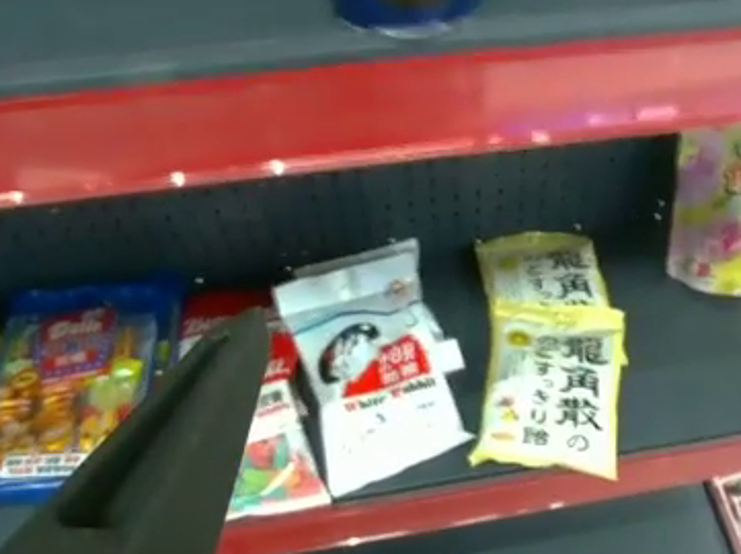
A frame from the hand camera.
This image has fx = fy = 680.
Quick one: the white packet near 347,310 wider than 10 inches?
no

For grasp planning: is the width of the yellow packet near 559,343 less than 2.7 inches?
no

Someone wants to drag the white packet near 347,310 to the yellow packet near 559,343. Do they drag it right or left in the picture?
right

